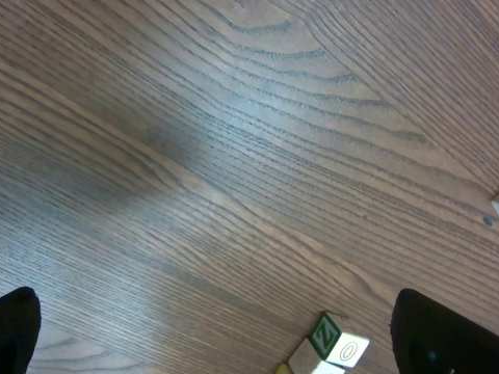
1. How far left or right, up or down, and forward or back must the fingertips move to reach the whitish block at x=337, y=342 (inches)? Tell me briefly.
4.1 inches to the right, 6.5 inches down and 4.8 inches forward to get there.
